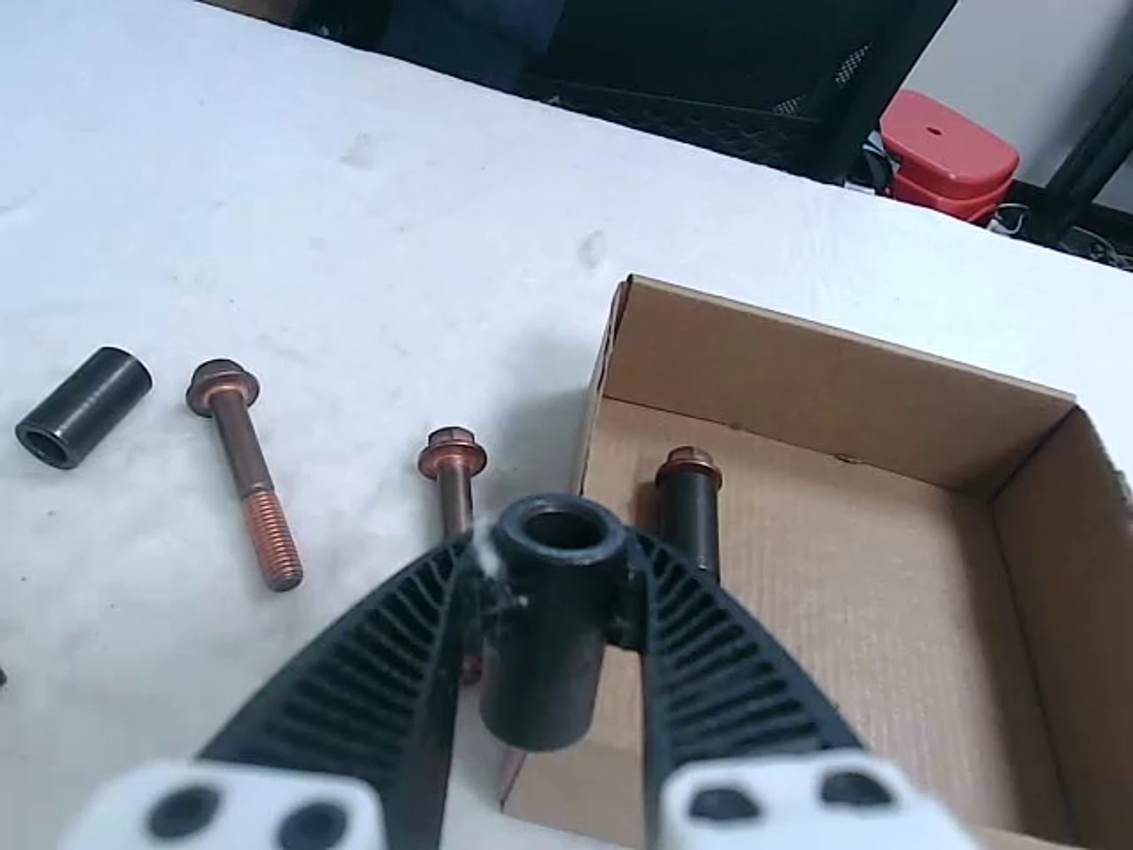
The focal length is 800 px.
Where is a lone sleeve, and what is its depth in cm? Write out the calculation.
Position in the image: (84, 408)
Endpoints: (36, 456), (135, 358)
Size in the image = sqrt((135 - 36)^2 + (456 - 358)^2) = 139 px
True size ≈ 4.3 cm
Depth = focal length * true size / size in the image = 800 * 4.3 / 139 = 24.7 cm
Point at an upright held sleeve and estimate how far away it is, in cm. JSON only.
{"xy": [553, 620], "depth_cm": 12.2}
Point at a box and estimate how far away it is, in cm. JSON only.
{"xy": [832, 381], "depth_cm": 32.1}
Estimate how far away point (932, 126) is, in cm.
162.0
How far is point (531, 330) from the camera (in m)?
0.360
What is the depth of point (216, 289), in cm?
33.0
